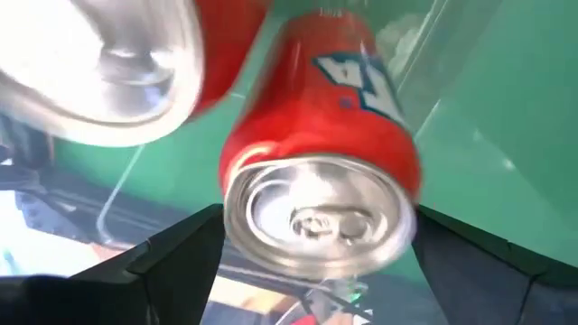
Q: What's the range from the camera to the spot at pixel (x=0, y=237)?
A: approx. 327 millimetres
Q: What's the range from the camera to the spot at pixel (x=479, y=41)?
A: approx. 161 millimetres
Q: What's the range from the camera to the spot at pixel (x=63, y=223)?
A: approx. 304 millimetres
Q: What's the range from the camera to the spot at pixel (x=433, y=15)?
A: approx. 154 millimetres
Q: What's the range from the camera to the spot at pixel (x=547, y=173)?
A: approx. 214 millimetres
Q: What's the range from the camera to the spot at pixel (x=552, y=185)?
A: approx. 221 millimetres
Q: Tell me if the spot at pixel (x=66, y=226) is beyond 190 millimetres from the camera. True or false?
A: true
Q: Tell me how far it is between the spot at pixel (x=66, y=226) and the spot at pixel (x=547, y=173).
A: approx. 443 millimetres
